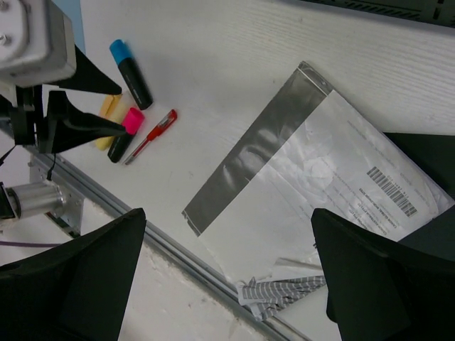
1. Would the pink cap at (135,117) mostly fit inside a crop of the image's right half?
no
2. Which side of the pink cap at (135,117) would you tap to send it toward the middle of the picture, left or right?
left
